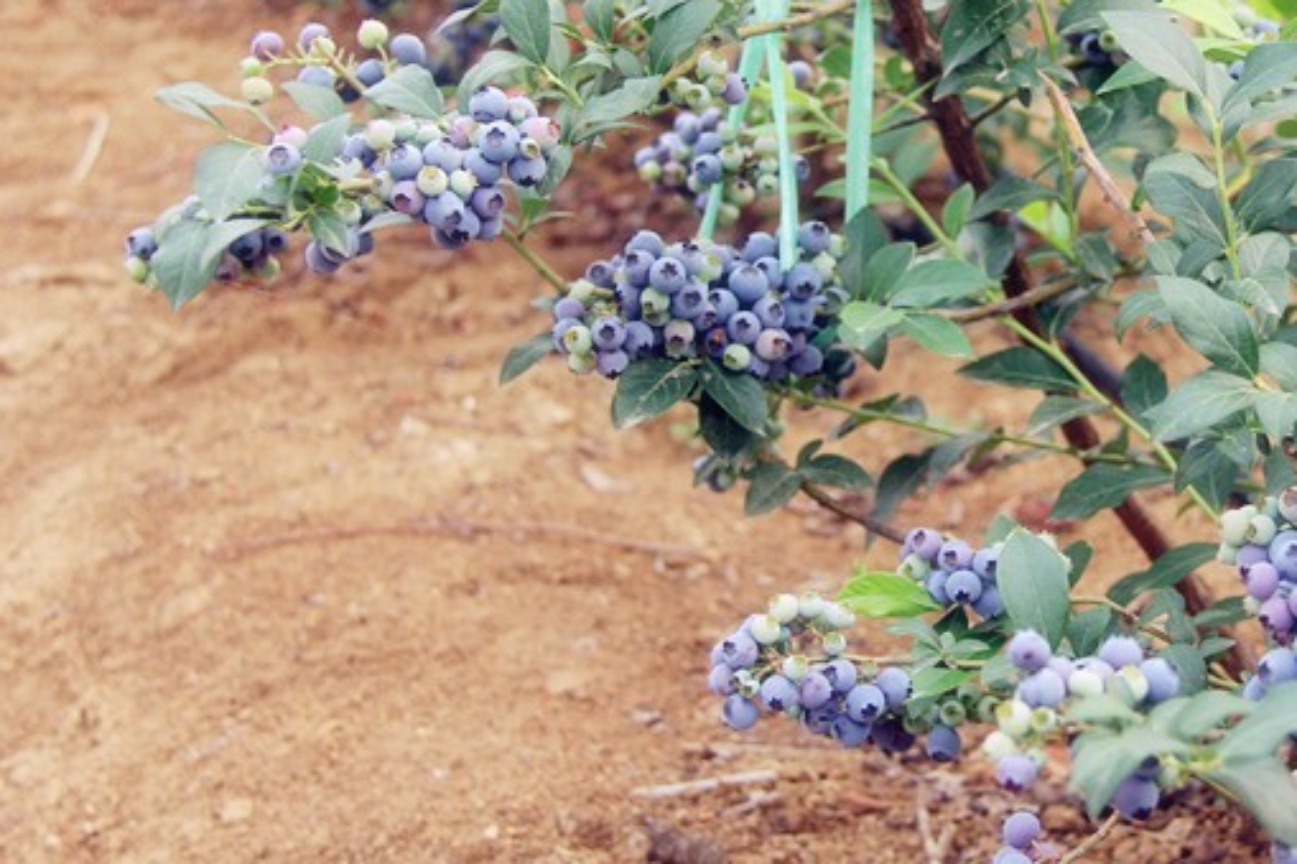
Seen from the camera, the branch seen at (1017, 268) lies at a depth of 106 cm.
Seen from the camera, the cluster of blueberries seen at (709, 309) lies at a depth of 93 cm.
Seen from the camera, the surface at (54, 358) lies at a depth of 144 cm.
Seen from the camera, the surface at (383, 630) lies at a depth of 120 cm.
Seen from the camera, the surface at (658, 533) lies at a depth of 131 cm.
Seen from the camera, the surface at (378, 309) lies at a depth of 151 cm.
